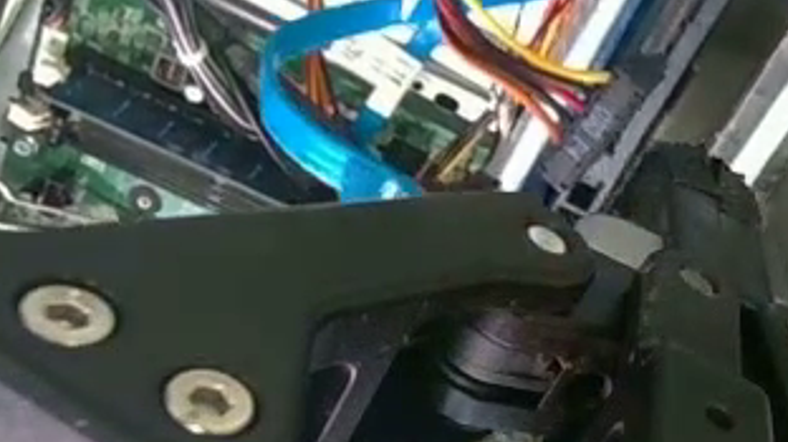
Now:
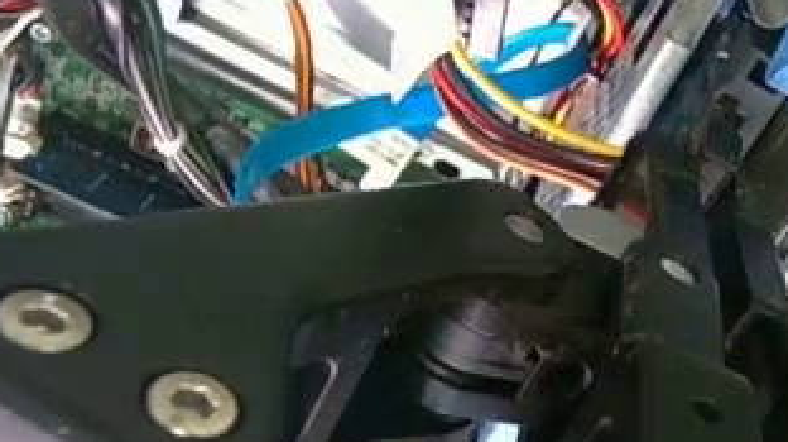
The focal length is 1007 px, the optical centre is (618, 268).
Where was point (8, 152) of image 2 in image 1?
[38, 79]
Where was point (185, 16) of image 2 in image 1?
out of view
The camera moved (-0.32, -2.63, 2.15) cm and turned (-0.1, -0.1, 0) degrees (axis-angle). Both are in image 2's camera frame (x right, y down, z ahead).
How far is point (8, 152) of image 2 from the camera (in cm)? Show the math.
In image 1: (38, 79)
Lens distortion: too large to triangulate
Depth ≈ 29.5 cm
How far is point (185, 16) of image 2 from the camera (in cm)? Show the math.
In image 1: out of view, so can't triangulate
Depth ≈ 30.3 cm
